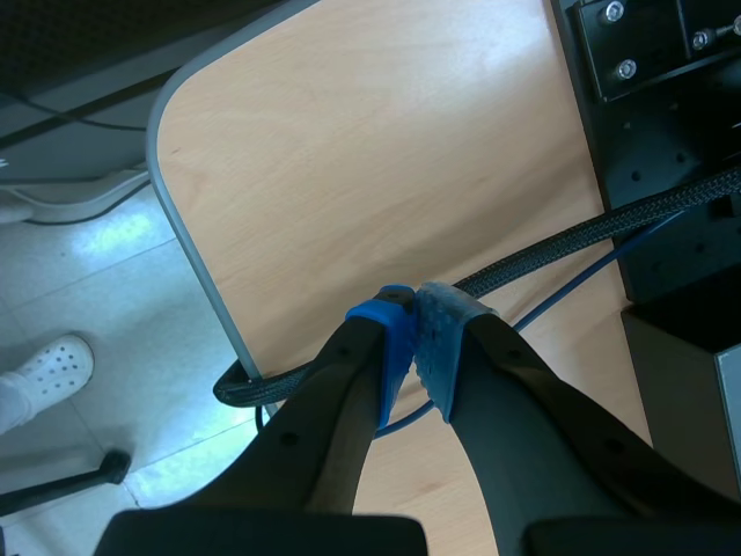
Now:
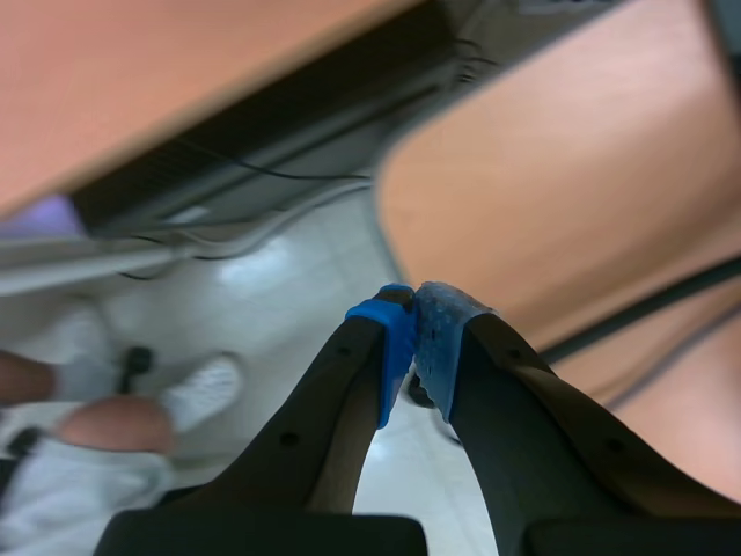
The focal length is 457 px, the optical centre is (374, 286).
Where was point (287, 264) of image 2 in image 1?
[146, 232]
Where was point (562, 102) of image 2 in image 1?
[382, 43]
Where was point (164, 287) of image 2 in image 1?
out of view
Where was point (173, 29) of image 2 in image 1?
out of view
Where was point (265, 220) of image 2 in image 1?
[117, 181]
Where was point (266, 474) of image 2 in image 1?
on the gripper
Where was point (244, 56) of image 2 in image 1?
out of view
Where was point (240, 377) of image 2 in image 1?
[90, 360]
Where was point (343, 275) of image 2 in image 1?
hidden
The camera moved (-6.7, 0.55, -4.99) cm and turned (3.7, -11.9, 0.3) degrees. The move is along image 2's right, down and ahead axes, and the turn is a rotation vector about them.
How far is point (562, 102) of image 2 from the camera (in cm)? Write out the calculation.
Match in image 1: (382, 43)
Lens distortion: small
With the camera's turn undone = (382, 43) rotated by (-3.7, 11.9, -0.3) degrees = (476, 74)
Shift in x = 476 - 562 = -86 px
Pixels from centre = 476 - 374 = 102 px
Depth = (focal length · move right - pixels from centre · move ahead) / shift = (457 · (-6.7) - 102 · (-4.99)) / (-86) = (-3061.9 - (-508.98)) / (-86) = -2552.92 / (-86) = 29.7 cm
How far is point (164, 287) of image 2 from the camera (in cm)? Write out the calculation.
Match in image 1: out of view, so can't triangulate
Estimated depth ≈ 113.5 cm
